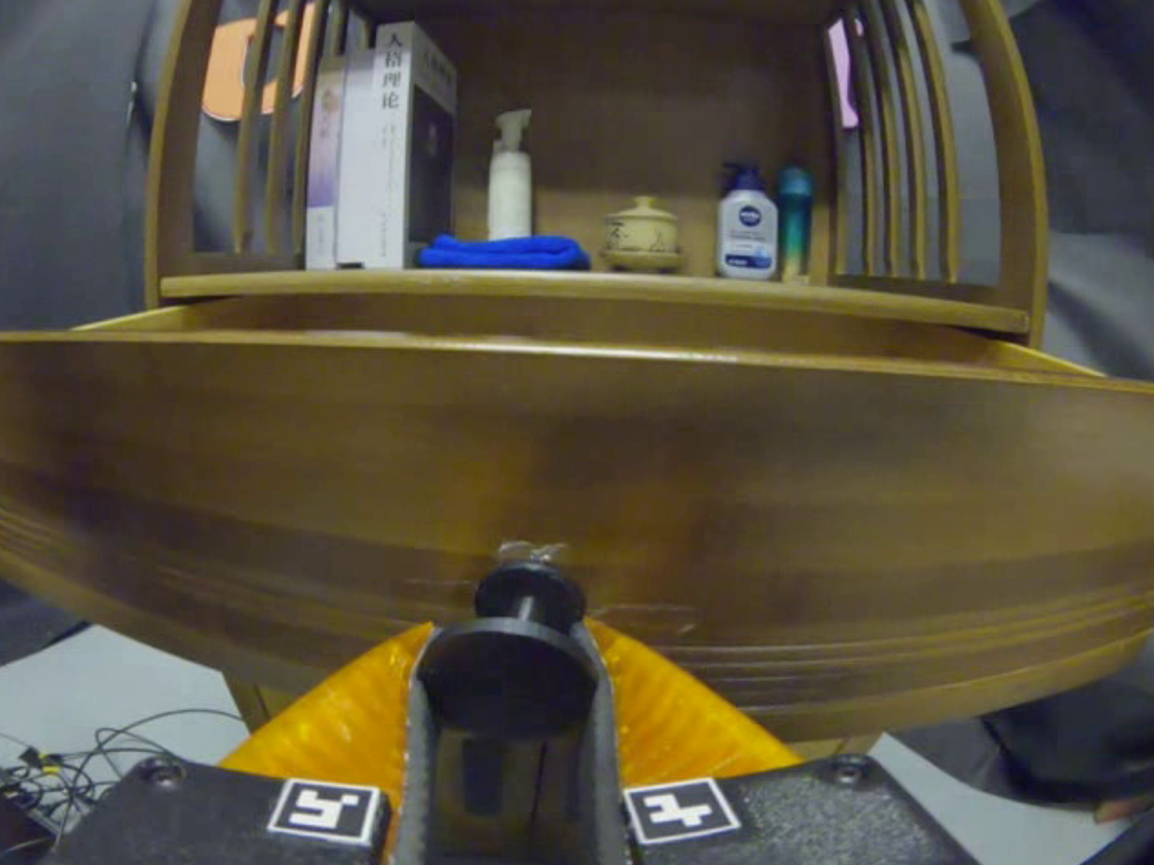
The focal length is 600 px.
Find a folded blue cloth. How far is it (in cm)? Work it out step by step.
Location: (503, 254)
Edge pixels: (422, 251), (588, 254)
Size in pixels = sqrt((588 - 422)^2 + (254 - 251)^2) = 166 px
True size ≈ 14.3 cm
Distance from the camera = focal length * true size / size in pixels = 600 * 14.3 / 166 = 51.7 cm
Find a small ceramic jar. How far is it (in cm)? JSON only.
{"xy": [641, 236], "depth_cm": 54.7}
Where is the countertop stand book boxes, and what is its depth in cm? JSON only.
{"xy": [384, 152], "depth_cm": 46.8}
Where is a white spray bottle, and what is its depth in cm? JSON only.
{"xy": [512, 179], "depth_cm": 57.0}
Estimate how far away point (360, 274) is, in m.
0.31
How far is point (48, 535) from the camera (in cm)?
18.0
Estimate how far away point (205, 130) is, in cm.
93.5
